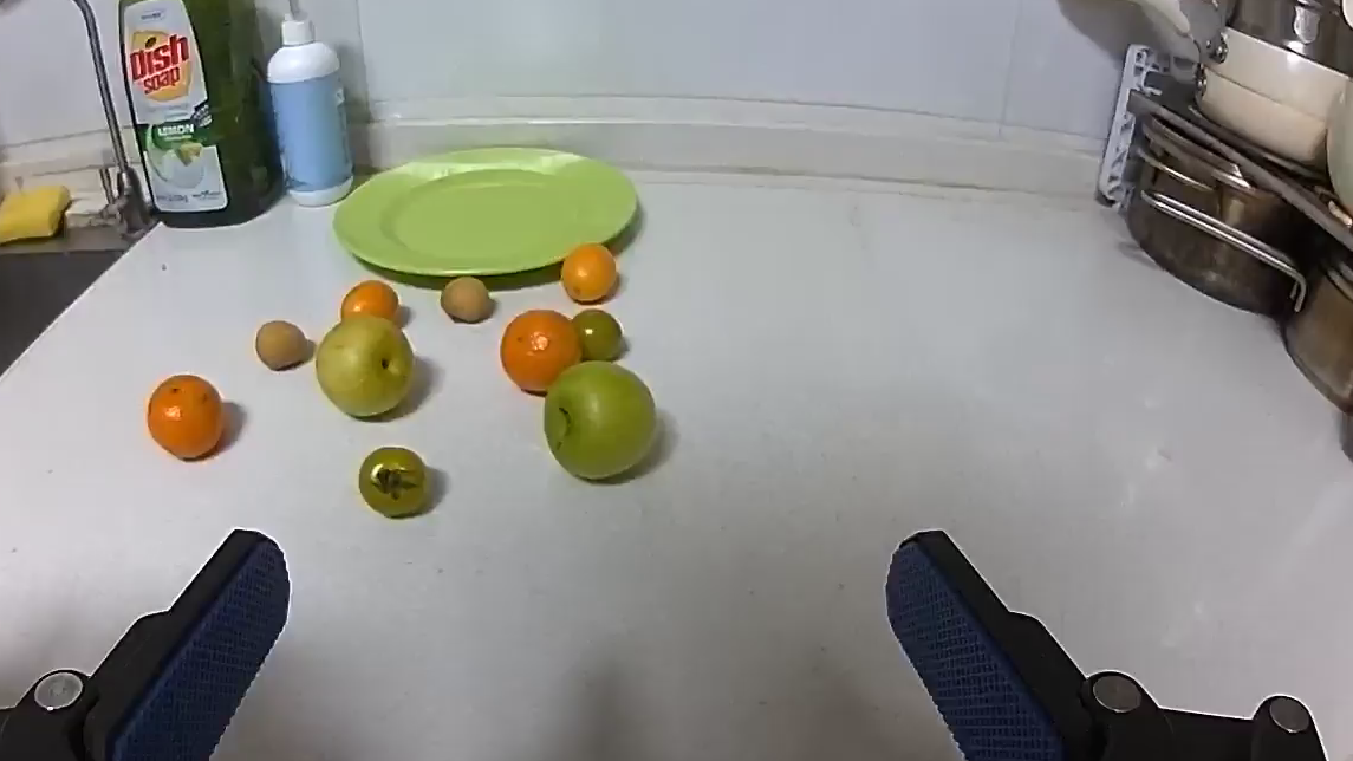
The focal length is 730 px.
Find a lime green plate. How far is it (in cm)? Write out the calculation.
Position in the image: (469, 212)
Opposite edges: (334, 216), (634, 208)
Apparent span = sqrt((634 - 334)^2 + (216 - 208)^2) = 300 px
Real span ≈ 22.1 cm
Distance from the camera = focal length * real span / apparent span = 730 * 22.1 / 300 = 53.8 cm
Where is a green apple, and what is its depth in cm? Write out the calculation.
Position in the image: (600, 414)
Opposite edges: (600, 361), (600, 479)
Apparent span = 479 - 361 = 118 px
Real span ≈ 5.0 cm
Distance from the camera = focal length * real span / apparent span = 730 * 5.0 / 118 = 30.9 cm
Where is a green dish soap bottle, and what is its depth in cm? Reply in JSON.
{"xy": [187, 14], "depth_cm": 45.5}
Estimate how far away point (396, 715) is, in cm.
21.7
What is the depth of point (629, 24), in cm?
57.5
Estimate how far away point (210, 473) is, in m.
0.315
